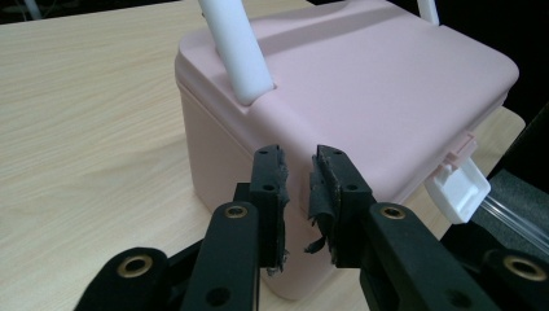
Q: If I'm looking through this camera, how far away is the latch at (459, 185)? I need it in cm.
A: 17.2
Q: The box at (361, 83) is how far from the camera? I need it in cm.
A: 15.5
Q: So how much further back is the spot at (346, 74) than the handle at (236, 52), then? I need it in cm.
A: 3.5
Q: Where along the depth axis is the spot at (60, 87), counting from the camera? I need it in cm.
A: 33.8
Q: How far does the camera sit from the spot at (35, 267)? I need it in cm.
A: 20.5
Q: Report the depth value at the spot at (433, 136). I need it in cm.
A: 13.9
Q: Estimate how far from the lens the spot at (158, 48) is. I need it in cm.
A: 43.1
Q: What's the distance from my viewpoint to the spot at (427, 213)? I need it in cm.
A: 28.6
